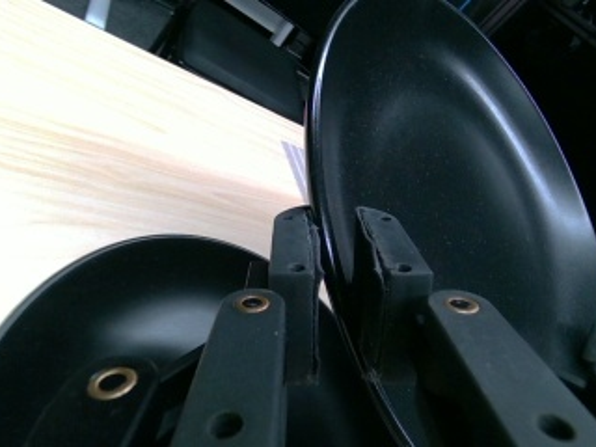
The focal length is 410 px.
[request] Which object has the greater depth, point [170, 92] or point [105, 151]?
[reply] point [170, 92]
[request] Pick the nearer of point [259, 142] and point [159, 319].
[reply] point [159, 319]
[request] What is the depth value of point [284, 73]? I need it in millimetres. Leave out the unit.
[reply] 1242
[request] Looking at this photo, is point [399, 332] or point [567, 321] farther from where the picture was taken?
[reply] point [567, 321]
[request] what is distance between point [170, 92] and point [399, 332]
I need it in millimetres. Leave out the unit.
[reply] 362
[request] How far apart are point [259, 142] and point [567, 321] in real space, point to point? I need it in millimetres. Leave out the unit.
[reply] 316
